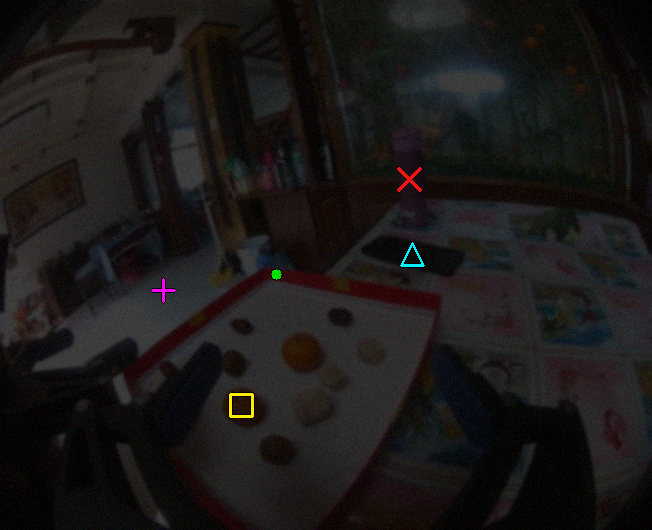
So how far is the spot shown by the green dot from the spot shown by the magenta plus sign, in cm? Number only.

272.4

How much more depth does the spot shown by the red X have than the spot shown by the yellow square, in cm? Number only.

32.6

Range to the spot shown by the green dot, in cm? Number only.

37.0

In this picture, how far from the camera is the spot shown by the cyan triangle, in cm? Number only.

39.0

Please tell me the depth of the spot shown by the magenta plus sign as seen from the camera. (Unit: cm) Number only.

243.5

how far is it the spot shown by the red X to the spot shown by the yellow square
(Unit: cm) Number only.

50.5

